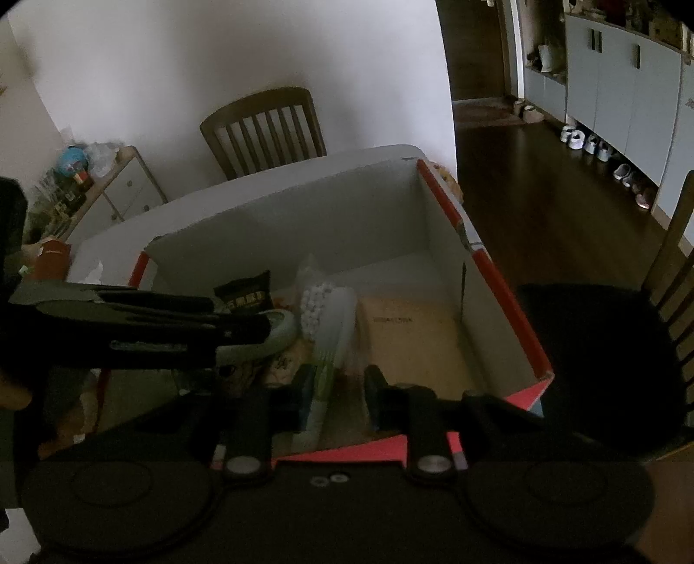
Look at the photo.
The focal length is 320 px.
Q: Depth reading at the low sideboard @ (109, 195)? Measure in cm. Round it.
A: 90 centimetres
Q: Check whether the spot at (567, 75) lies at a greater depth than the dark seat @ (586, 347). (yes/no)
A: Yes
Q: The beige booklet @ (412, 334) or the spot at (167, 87): which one is farther away from the camera?
A: The spot at (167, 87)
Q: Pick the farther one: the spot at (385, 362) or the spot at (130, 129).
A: The spot at (130, 129)
Q: Judging by depth only, is the spot at (345, 176) nearer to the viewer than the spot at (378, 347)? (yes/no)
A: No
